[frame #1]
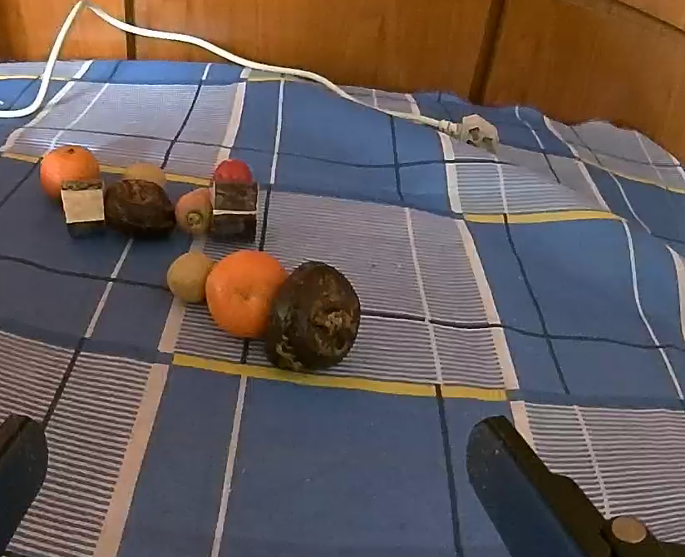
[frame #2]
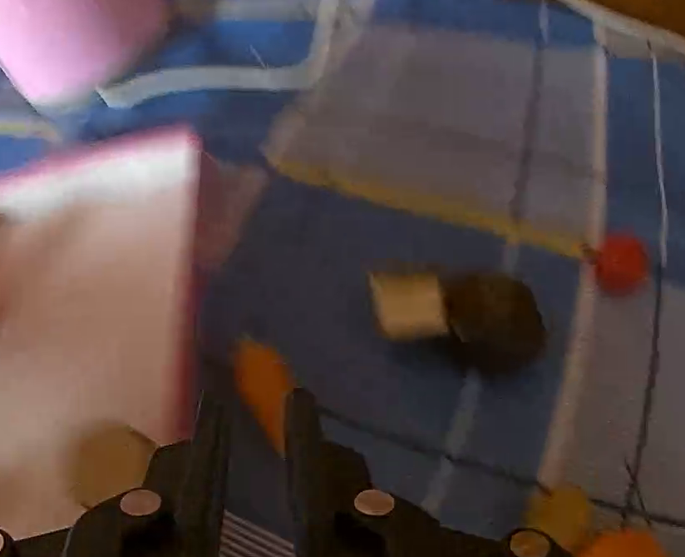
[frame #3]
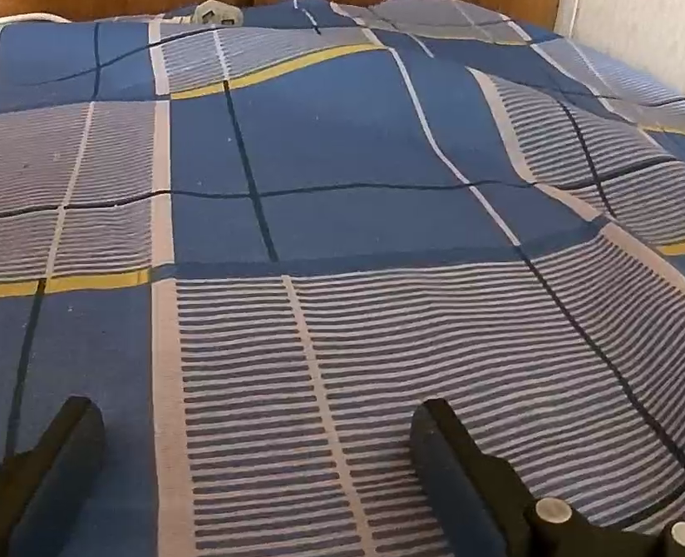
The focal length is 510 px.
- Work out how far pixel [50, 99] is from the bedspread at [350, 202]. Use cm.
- Straight-line distance, pixel [50, 99] to the bedspread at [350, 202]: 19.6 cm.
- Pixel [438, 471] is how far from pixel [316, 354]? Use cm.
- As the crow flies, pixel [316, 354] to pixel [438, 471] is 5.3 cm.
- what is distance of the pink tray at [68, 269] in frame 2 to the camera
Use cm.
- Seen from the camera, the pink tray at [68, 269] in frame 2 lies at a depth of 24.3 cm.
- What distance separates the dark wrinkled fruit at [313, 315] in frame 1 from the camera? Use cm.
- The estimated depth of the dark wrinkled fruit at [313, 315] in frame 1 from the camera is 21.5 cm.
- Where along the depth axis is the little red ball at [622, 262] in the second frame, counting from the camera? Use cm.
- Seen from the camera, the little red ball at [622, 262] in the second frame lies at a depth of 19.7 cm.
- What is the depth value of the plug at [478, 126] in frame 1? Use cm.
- The plug at [478, 126] in frame 1 is at a depth of 43.4 cm.
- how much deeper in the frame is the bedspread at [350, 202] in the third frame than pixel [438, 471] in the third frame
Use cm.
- The distance from the camera to the bedspread at [350, 202] in the third frame minus the distance to pixel [438, 471] in the third frame comes out to 10.3 cm.
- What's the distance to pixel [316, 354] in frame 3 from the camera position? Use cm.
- Seen from the camera, pixel [316, 354] in frame 3 lies at a depth of 13.9 cm.
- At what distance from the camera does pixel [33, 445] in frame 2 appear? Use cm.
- From where the picture was taken, pixel [33, 445] in frame 2 is about 18.9 cm away.
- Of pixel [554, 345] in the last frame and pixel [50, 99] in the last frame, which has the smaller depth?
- Of the two, pixel [554, 345] in the last frame and pixel [50, 99] in the last frame, the one nearest the camera is pixel [554, 345] in the last frame.
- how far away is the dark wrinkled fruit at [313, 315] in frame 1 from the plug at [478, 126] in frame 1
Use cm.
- Between the plug at [478, 126] in frame 1 and the dark wrinkled fruit at [313, 315] in frame 1, the distance is 29.9 cm.
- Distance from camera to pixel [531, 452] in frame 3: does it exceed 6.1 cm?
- yes
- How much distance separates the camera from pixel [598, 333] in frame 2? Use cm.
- The range from the camera to pixel [598, 333] in frame 2 is 20.0 cm.
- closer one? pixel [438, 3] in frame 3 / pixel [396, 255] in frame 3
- Of the two, pixel [438, 3] in frame 3 and pixel [396, 255] in frame 3, the one nearest the camera is pixel [396, 255] in frame 3.
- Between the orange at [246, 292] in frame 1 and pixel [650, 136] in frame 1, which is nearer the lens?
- Of the orange at [246, 292] in frame 1 and pixel [650, 136] in frame 1, the one nearer the lens is the orange at [246, 292] in frame 1.
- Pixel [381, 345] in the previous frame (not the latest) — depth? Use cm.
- Pixel [381, 345] in the previous frame (not the latest) sits 20.8 cm from the camera.
